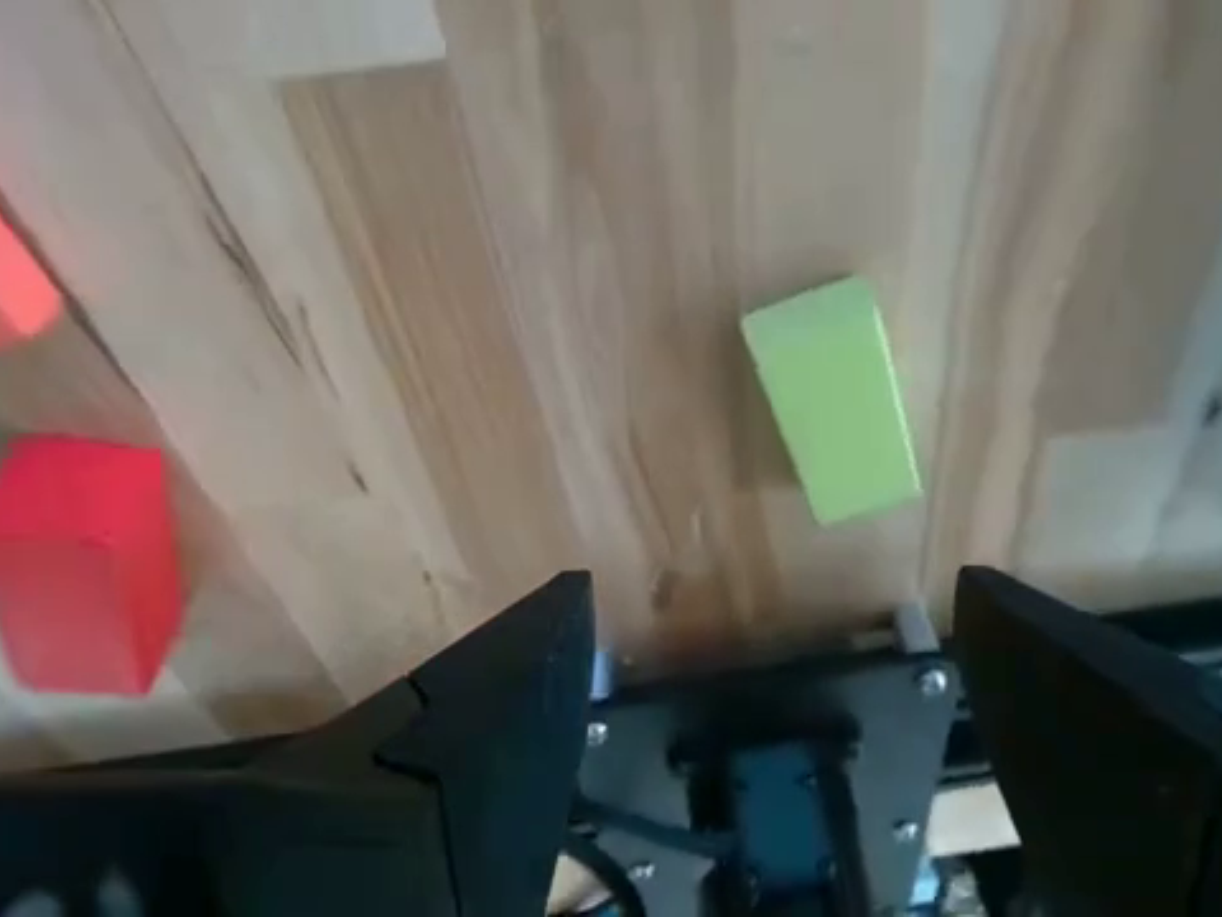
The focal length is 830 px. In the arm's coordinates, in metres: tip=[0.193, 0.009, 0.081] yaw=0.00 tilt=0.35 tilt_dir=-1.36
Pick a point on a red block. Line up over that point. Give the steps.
Red block: at (64, 526)
Going straight down, the gripper lands at: (720, 257)
Gap right in the picture: about -0.145 m
Gap up in the picture: about -0.040 m
Picture right, in the arm's axes = (cos(yaw), sin(yaw)) = (cos(0.00), sin(0.00)) = (1.000, 0.000)
Picture up, in the arm's axes = (-sin(yaw), cos(yaw)) = (0.000, 1.000)
Move = gap right * picture right + gap up * picture up = -0.145 * (1.000, 0.000) + (-0.040) * (0.000, 1.000) = (-0.145, -0.040) m
Target = tip + move = (0.193, 0.009) + (-0.145, -0.040) = (0.048, -0.031) m
Length of the move = sqrt((-0.145)^2 + (-0.040)^2) = 0.150 m
Lined up already (within 0.02 m)? 0.150 >= 0.02, so no
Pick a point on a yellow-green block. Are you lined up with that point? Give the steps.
Yellow-green block: at (818, 340)
Going straight down, the gripper lands at: (720, 257)
Gap right in the picture: about 0.022 m
Gap up in the picture: about -0.018 m
Picture right, in the arm's axes = (cos(yaw), sin(yaw)) = (cos(0.00), sin(0.00)) = (1.000, 0.000)
Picture up, in the arm's axes = (-sin(yaw), cos(yaw)) = (0.000, 1.000)
Move = gap right * picture right + gap up * picture up = 0.022 * (1.000, 0.000) + (-0.018) * (0.000, 1.000) = (0.022, -0.018) m
Target = tip + move = (0.193, 0.009) + (0.022, -0.018) = (0.215, -0.009) m
Length of the move = sqrt(0.022^2 + (-0.018)^2) = 0.028 m
Lined up (within 0.02 m)? 0.028 >= 0.02, so no
